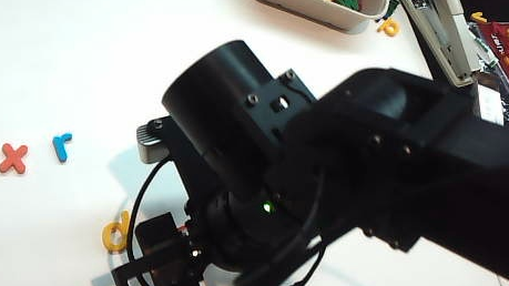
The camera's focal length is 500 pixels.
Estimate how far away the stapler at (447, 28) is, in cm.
65.6
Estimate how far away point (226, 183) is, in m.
0.28
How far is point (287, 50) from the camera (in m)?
0.59
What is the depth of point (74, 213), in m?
0.42
